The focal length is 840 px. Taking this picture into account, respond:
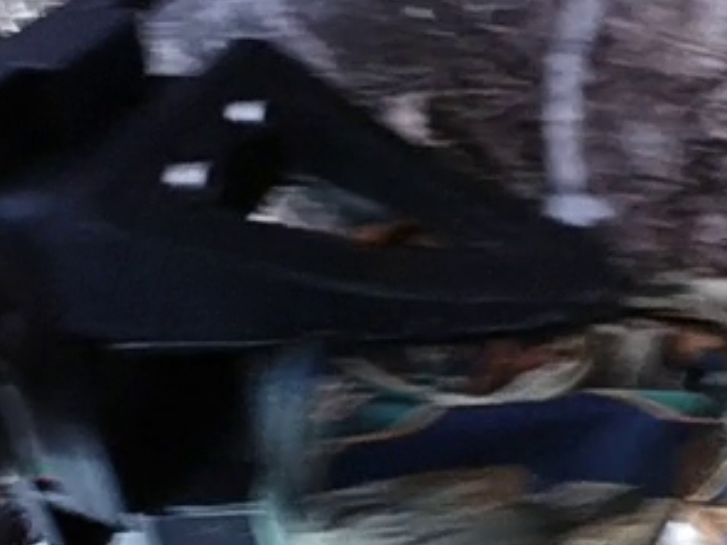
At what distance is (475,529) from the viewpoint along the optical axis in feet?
0.367

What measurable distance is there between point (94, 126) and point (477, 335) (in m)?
0.071

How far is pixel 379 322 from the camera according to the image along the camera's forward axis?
0.112 m

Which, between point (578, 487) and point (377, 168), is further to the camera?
point (377, 168)

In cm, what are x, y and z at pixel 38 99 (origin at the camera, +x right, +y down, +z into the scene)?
(-5.1, -2.6, 12.3)

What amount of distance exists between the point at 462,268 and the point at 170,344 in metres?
0.042

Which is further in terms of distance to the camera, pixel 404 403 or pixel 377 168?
pixel 377 168

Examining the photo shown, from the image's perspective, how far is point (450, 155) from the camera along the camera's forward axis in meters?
0.156

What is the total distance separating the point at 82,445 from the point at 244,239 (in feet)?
0.149

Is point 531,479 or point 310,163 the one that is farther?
point 310,163

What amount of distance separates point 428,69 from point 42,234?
0.255ft

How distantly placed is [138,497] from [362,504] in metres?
0.044

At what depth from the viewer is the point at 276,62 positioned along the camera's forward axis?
0.146m

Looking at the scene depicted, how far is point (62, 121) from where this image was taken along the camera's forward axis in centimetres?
12.9

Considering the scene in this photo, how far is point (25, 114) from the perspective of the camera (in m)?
0.121

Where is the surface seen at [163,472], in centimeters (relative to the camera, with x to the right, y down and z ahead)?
(-3.4, 3.5, 14.1)

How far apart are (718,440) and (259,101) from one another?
0.297ft

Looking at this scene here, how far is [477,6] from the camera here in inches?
5.31

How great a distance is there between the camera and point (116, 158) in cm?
11.8

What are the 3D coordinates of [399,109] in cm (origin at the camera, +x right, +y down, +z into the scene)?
(0.7, -3.2, 16.3)

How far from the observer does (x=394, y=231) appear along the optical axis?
13.7 cm
